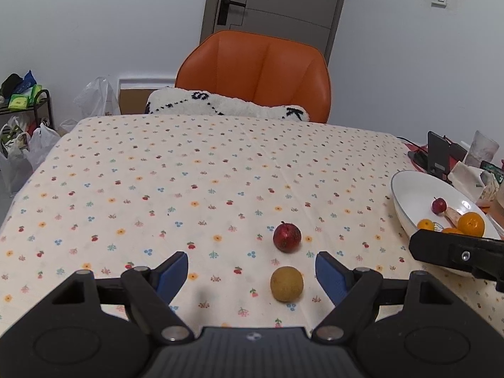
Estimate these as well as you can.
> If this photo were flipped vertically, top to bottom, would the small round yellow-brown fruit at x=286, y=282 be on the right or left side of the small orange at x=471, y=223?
left
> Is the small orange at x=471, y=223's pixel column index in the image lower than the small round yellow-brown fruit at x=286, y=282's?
no
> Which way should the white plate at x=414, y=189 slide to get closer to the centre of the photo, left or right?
left
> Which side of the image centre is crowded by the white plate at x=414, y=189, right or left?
right
